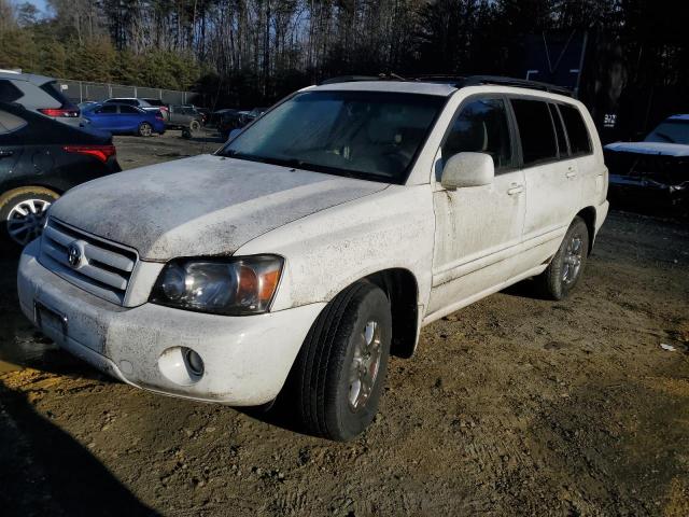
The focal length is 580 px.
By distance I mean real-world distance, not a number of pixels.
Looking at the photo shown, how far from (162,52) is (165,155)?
36547 mm

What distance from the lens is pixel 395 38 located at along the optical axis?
154ft

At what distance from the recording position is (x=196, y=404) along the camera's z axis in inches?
124

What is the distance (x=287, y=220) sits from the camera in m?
2.58

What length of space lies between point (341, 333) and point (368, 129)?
150cm

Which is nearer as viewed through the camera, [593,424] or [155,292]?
[155,292]

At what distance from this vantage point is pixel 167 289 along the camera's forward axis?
2.41 metres

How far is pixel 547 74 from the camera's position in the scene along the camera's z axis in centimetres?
2591

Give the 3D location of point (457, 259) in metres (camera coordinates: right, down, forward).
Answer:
(0.65, 0.00, 3.40)

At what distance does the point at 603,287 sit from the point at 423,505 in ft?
13.5

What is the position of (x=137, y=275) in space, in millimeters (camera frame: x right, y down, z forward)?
(-864, 70, 2436)

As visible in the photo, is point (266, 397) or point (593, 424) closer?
point (266, 397)

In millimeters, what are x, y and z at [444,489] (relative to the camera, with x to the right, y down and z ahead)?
(444, 1029, 2604)

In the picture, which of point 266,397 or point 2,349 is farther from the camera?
point 2,349

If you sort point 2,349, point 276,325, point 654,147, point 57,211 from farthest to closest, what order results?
point 654,147
point 2,349
point 57,211
point 276,325

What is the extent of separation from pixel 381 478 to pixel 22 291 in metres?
1.97

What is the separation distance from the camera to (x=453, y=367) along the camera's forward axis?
3801 mm

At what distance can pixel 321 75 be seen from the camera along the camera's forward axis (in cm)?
4600

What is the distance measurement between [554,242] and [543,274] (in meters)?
0.43

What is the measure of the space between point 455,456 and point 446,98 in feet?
6.69

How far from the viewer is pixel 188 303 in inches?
94.0

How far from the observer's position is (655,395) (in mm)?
3623

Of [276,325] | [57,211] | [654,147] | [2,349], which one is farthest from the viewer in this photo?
[654,147]
